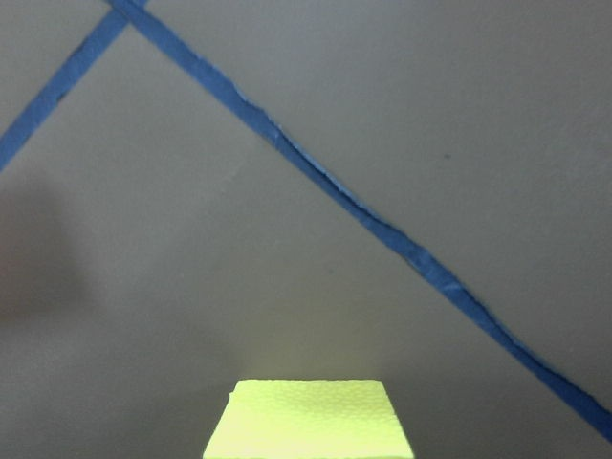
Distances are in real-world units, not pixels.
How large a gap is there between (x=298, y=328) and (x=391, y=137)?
0.291ft

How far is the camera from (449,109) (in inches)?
7.24

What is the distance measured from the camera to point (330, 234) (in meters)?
0.186

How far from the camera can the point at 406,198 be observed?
0.605ft

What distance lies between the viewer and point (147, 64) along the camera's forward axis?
188 millimetres

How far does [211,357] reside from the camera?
0.614ft

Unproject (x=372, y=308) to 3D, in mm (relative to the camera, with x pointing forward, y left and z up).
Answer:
(186, -28, -32)

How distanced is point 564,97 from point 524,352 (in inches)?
4.20

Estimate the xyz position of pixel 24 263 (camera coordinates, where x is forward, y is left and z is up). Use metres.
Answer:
(0.189, 0.120, -0.013)

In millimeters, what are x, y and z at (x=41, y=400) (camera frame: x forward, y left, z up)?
(189, 113, -72)

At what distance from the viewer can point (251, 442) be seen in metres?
0.132

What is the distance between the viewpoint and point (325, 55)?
0.186 meters

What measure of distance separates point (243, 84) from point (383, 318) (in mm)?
114

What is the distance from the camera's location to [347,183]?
185 millimetres

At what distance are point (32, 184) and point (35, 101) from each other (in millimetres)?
35

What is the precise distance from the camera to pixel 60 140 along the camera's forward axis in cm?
18.8

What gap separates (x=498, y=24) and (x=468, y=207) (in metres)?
0.077

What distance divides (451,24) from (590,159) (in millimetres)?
80
